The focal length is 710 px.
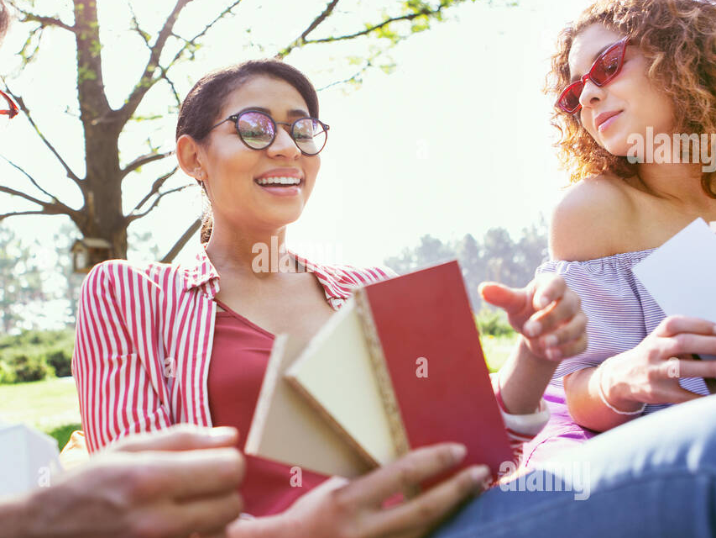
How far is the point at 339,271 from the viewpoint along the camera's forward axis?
264 centimetres

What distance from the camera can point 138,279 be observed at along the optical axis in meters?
2.08

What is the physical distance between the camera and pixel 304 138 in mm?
2553

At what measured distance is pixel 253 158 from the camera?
2439mm

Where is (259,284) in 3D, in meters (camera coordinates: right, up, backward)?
(-0.34, -0.05, -2.44)

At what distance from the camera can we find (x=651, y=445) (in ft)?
4.04

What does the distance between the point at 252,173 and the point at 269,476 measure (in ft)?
3.59

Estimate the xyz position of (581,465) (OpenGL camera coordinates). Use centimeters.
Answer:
(40, -35, -129)

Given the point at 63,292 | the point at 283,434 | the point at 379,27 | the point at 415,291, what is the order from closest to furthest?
the point at 283,434, the point at 415,291, the point at 379,27, the point at 63,292

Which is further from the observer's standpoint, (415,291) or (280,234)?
(280,234)

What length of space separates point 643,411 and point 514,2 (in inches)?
261

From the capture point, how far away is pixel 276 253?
257 cm

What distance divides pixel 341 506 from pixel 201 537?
0.76ft

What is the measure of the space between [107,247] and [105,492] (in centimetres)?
645

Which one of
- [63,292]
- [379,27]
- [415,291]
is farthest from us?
[63,292]

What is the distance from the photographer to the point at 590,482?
1.24m

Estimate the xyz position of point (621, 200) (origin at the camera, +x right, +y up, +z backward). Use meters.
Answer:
(0.96, 0.25, -2.71)

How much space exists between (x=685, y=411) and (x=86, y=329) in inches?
59.5

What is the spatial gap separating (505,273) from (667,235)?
44.1 metres

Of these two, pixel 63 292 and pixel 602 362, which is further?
pixel 63 292

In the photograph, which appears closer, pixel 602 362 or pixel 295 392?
pixel 295 392

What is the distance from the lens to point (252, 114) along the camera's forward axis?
2.48 m

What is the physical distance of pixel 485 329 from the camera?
15.3 m
